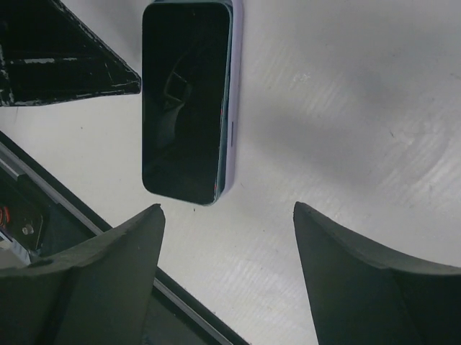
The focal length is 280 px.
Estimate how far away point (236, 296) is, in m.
0.261
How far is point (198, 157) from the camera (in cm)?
22.2
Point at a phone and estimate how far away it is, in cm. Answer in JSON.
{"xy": [191, 37], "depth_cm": 20.0}
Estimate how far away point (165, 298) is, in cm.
29.8
